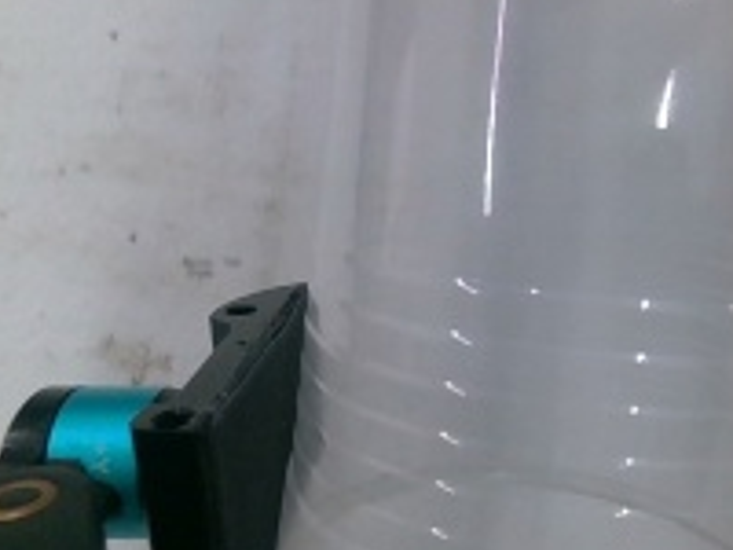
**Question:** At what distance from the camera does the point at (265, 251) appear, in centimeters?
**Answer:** ~23.3 cm

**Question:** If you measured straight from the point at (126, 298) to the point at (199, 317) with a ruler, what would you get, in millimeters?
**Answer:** ~21 mm

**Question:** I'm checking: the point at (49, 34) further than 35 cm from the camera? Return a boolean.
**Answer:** false

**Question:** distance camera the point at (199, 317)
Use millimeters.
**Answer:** ~227 mm

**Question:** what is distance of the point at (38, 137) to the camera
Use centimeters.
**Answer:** ~25.1 cm

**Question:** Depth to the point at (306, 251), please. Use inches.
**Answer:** ~9.1 in

